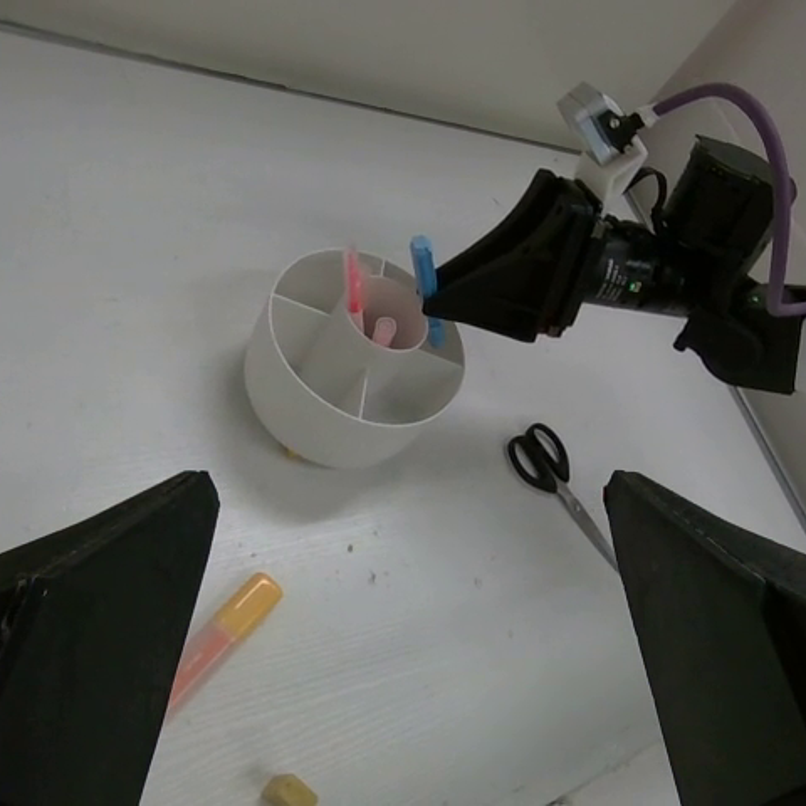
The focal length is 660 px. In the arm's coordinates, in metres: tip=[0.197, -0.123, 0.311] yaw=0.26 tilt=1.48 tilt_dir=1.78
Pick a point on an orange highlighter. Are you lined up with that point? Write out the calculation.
Orange highlighter: pixel (239, 617)
Spot straight below the gripper: (182, 697)
Offset right in the picture: about 0.022 m
Offset up in the picture: about 0.045 m
Picture right, in the arm's axes = (cos(yaw), sin(yaw)) = (cos(0.26), sin(0.26)) = (0.966, 0.257)
Picture up, in the arm's axes = (-sin(yaw), cos(yaw)) = (-0.257, 0.966)
Move = offset right * picture right + offset up * picture up = 0.022 * (0.966, 0.257) + 0.045 * (-0.257, 0.966) = (0.010, 0.049) m
New position = tip + move = (0.197, -0.123) + (0.010, 0.049) = (0.207, -0.074) m
Distance to move = sqrt(0.010^2 + 0.049^2) = 0.050 m
Lined up (within 0.02 m)? 0.050 >= 0.02, so no
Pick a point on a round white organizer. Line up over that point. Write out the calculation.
Round white organizer: pixel (343, 398)
Spot straight below the gripper: (182, 697)
Offset right in the picture: about 0.061 m
Offset up in the picture: about 0.188 m
Picture right, in the arm's axes = (cos(yaw), sin(yaw)) = (cos(0.26), sin(0.26)) = (0.966, 0.257)
Picture up, in the arm's axes = (-sin(yaw), cos(yaw)) = (-0.257, 0.966)
Move = offset right * picture right + offset up * picture up = 0.061 * (0.966, 0.257) + 0.188 * (-0.257, 0.966) = (0.011, 0.197) m
New position = tip + move = (0.197, -0.123) + (0.011, 0.197) = (0.208, 0.074) m
Distance to move = sqrt(0.011^2 + 0.197^2) = 0.197 m
Already lined up (within 0.02 m)? 0.197 >= 0.02, so no
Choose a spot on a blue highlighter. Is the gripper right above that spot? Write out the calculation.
Blue highlighter: pixel (422, 256)
Spot straight below the gripper: (182, 697)
Offset right in the picture: about 0.078 m
Offset up in the picture: about 0.253 m
Picture right, in the arm's axes = (cos(yaw), sin(yaw)) = (cos(0.26), sin(0.26)) = (0.966, 0.257)
Picture up, in the arm's axes = (-sin(yaw), cos(yaw)) = (-0.257, 0.966)
Move = offset right * picture right + offset up * picture up = 0.078 * (0.966, 0.257) + 0.253 * (-0.257, 0.966) = (0.010, 0.264) m
New position = tip + move = (0.197, -0.123) + (0.010, 0.264) = (0.207, 0.141) m
Distance to move = sqrt(0.010^2 + 0.264^2) = 0.264 m
Lined up (within 0.02 m)? 0.264 >= 0.02, so no
